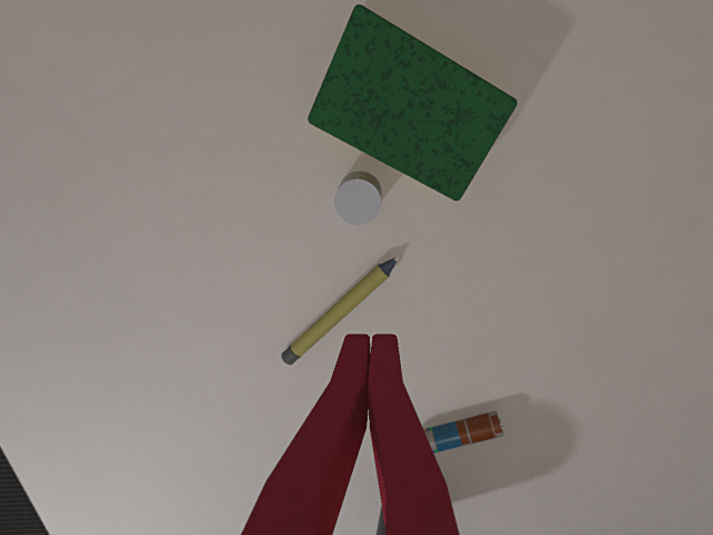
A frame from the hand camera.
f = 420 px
The range offset of the battery seen at (465, 431) beyond the sponge seen at (409, 105) is 110 millimetres.
Looking through the camera, the cylinder seen at (359, 197) is about 264 millimetres away.
Checking the point at (589, 376) against the point at (617, 152), the farther from the camera turns out to be the point at (589, 376).
